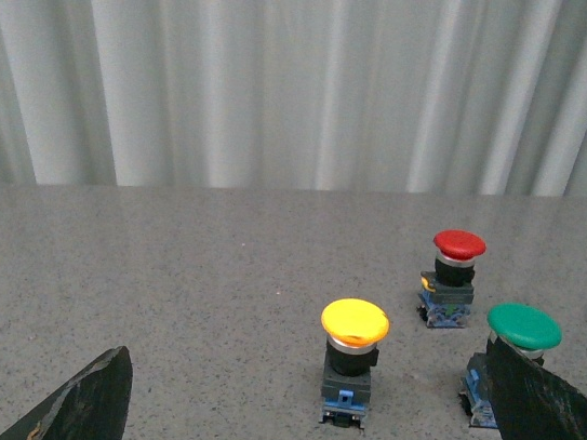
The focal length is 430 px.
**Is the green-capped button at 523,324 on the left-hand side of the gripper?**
No

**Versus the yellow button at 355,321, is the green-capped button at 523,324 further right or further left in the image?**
right

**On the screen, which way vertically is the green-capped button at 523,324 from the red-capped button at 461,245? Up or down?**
down

